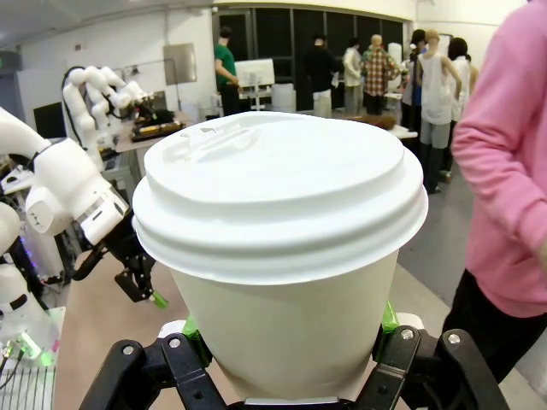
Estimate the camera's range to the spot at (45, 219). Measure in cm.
42.7 cm.
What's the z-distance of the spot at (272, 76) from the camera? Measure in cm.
491.6 cm.
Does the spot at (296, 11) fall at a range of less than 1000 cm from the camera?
Yes.
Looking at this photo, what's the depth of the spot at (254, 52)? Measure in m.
5.899 m.
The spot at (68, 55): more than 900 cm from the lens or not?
No.
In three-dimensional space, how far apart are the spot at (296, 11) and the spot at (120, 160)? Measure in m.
5.534 m.
